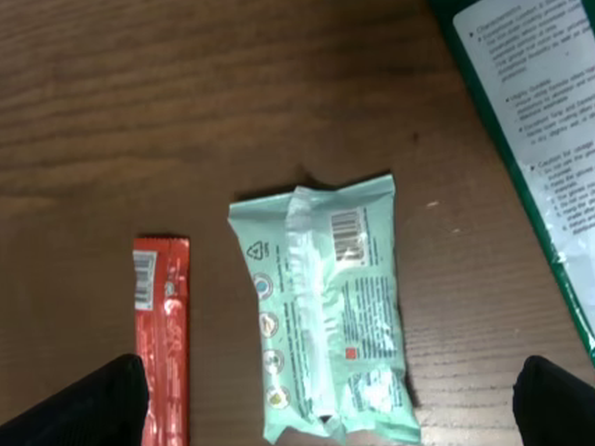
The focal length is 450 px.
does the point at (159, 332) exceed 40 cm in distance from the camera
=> nope
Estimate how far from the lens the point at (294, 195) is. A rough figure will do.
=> ~23 cm
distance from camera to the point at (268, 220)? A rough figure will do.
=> ~23 cm
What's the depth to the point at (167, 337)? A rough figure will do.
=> ~26 cm
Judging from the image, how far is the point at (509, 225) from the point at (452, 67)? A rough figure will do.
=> ~8 cm
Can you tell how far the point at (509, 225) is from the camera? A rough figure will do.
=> ~22 cm
